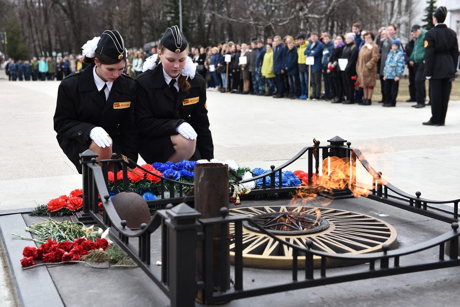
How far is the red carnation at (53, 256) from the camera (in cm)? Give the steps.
Edges: (43, 260), (64, 252)
Actual size ≈ 15.0 cm
Apparent size = √((64 - 43)² + (260 - 252)²) = 22 px
Focal length ≈ 570 px
Distance from the camera = focal length × actual size / apparent size = 570 × 15.0 / 22 = 388.6 cm
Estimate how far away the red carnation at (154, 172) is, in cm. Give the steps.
Edges: (144, 168), (160, 180)
Actual size ≈ 18.3 cm
Apparent size = √((160 - 144)² + (180 - 168)²) = 20 px
Distance from the camera = focal length × actual size / apparent size = 570 × 18.3 / 20 = 521.5 cm
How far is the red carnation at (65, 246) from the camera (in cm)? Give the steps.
Edges: (57, 246), (73, 246)
Actual size ≈ 10.3 cm
Apparent size = 73 - 57 = 16 px
Distance from the camera = focal length × actual size / apparent size = 570 × 10.3 / 16 = 366.9 cm
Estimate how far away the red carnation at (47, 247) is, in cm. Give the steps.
Edges: (40, 253), (56, 241)
Actual size ≈ 13.0 cm
Apparent size = √((56 - 40)² + (253 - 241)²) = 20 px
Distance from the camera = focal length × actual size / apparent size = 570 × 13.0 / 20 = 370.5 cm
